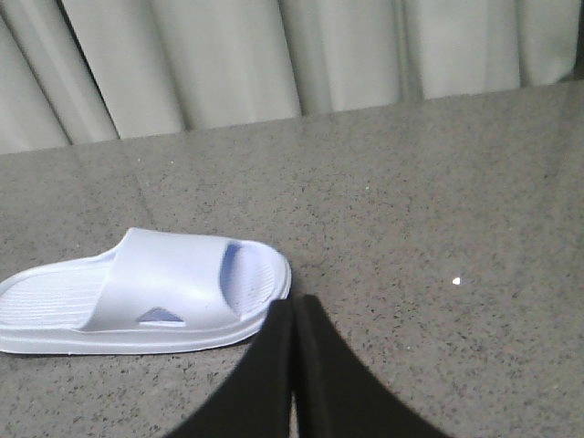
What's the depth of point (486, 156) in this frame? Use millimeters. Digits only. 467
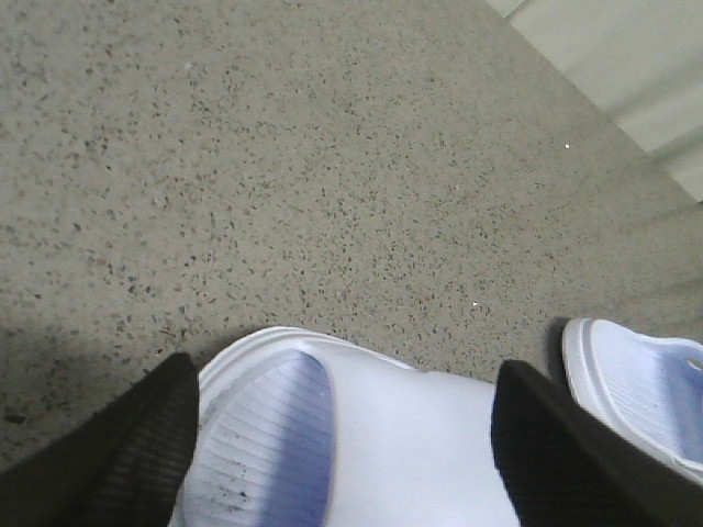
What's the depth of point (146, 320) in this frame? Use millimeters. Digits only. 195
